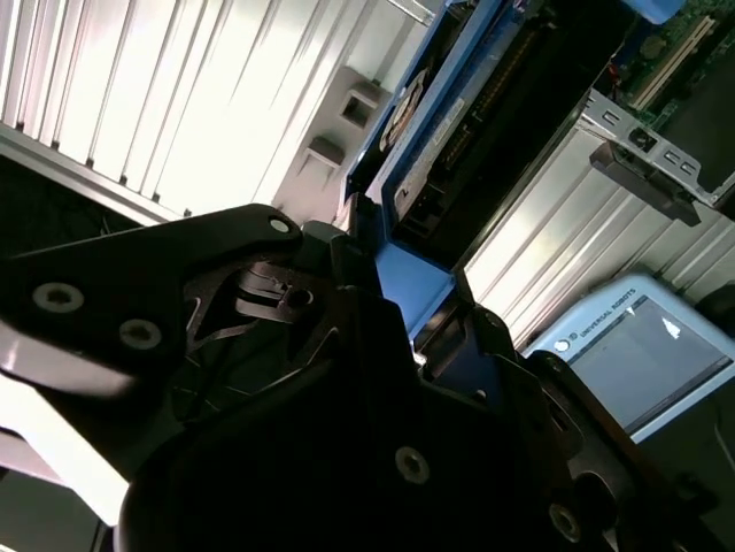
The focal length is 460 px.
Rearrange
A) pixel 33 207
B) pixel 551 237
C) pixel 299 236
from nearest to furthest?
pixel 299 236
pixel 551 237
pixel 33 207

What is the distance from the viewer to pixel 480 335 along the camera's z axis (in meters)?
0.119

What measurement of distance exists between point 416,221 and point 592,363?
0.517 meters

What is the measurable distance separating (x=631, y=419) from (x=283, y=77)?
608mm

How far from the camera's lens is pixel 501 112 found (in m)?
0.123

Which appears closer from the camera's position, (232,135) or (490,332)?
(490,332)

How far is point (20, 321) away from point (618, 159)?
1.194 feet

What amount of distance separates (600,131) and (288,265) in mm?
309

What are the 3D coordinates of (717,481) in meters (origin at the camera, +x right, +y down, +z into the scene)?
(1.465, 0.865, 1.877)

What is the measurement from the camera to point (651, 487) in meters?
0.093

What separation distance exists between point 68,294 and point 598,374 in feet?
2.023

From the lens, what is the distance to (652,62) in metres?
0.410

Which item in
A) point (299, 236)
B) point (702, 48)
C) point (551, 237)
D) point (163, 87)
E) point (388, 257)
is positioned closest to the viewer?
point (299, 236)

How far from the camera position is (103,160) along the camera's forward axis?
0.506 m

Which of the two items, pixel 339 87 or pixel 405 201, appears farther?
pixel 339 87

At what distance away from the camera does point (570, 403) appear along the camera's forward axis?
0.113m

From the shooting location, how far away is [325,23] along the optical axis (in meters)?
0.430

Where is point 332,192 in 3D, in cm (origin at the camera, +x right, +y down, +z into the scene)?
(-3.7, -8.9, 49.8)

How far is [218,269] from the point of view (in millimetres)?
90

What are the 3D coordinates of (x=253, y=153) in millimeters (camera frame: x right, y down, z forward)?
(-123, -131, 494)

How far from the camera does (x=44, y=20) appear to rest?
1.450 feet

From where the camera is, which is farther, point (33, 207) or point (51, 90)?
point (33, 207)

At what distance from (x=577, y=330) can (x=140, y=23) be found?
0.573m
